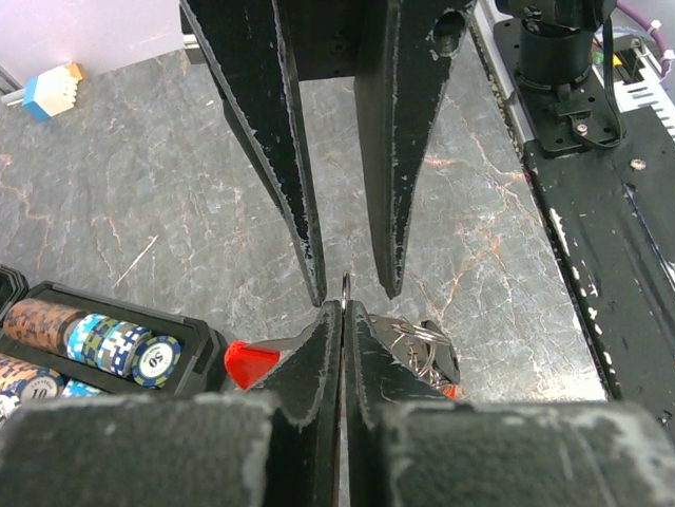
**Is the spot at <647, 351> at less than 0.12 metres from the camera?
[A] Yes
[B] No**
[B] No

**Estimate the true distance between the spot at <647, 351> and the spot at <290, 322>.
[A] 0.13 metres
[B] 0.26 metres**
[B] 0.26 metres

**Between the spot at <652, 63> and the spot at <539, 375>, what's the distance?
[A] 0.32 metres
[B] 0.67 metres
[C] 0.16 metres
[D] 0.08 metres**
[A] 0.32 metres

